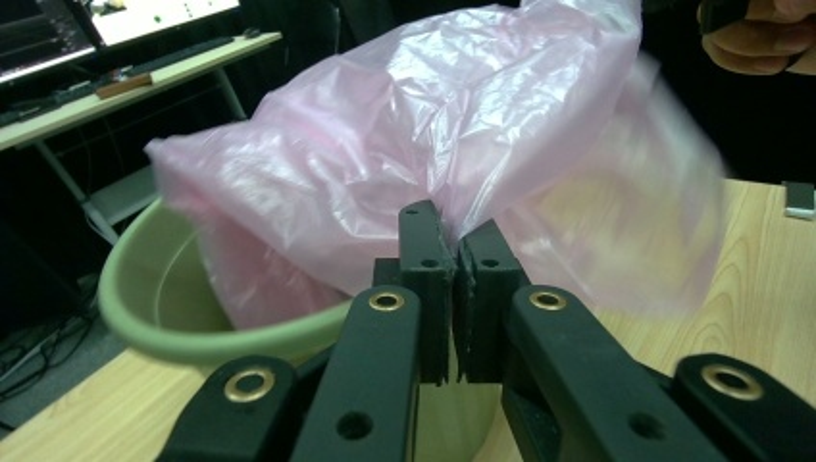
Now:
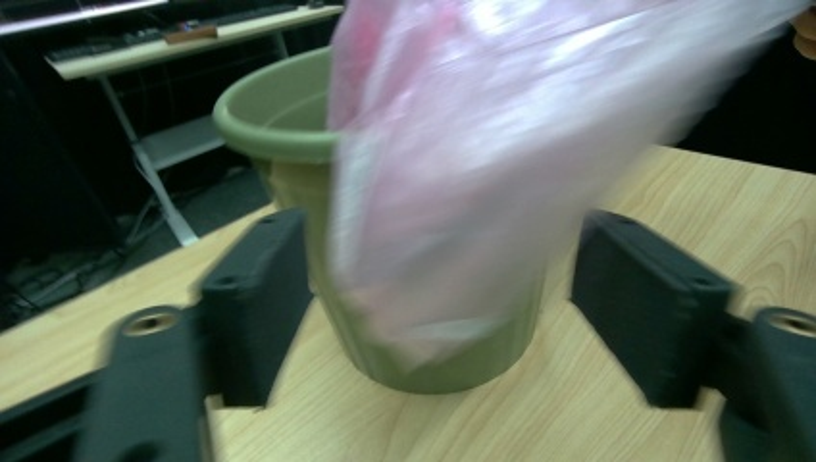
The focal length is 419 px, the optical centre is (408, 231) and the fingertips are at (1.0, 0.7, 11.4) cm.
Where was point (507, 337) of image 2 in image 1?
[462, 438]
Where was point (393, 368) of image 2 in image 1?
out of view
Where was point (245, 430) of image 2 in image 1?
out of view
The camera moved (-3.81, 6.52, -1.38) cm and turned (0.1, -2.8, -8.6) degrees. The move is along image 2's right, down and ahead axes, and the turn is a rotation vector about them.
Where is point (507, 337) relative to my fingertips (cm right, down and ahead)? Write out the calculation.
In image 1: (462, 438)
Lens distortion: small
With the camera's turn undone = (462, 438) rotated by (-0.1, 2.8, 8.6) degrees = (451, 447)
Parallax in y = 447 − 337 = 110 px
Pixels from centre = 447 − 231 = 216 px
Depth = (focal length × move down − pixels from centre × move ahead) ÷ parallax = (419 × 6.52 − 216 × (-1.38)) ÷ 110 = (2731.88 − (-298.08)) ÷ 110 = 3029.96 ÷ 110 = 27.5 cm
Right of the camera = (x − centre x) × depth ÷ focal length = (507 − 408) × 27.5 ÷ 419 = 6.5 cm
Down from the camera = (y − centre y) × depth ÷ focal length = (337 − 231) × 27.5 ÷ 419 = 7.0 cm
Offset = (right, down, depth) − fingertips = (6.5, 7.0, 27.5) − (1.0, 0.7, 11.4) = (5.5, 6.3, 16.1) cm
Between the fingers? no
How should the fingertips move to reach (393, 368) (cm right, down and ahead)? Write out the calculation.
In image 1: out of view, so can't triangulate
Estimated depth ≈ 27.6 cm
Right of the camera = (x − centre x) × depth ÷ focal length = (393 − 408) × 27.6 ÷ 419 = -1.0 cm
Down from the camera = (y − centre y) × depth ÷ focal length = (368 − 231) × 27.6 ÷ 419 = 9.0 cm
Offset = (right, down, depth) − fingertips = (-1.0, 9.0, 27.6) − (1.0, 0.7, 11.4) = (-2.0, 8.3, 16.2) cm
Between the fingers? no
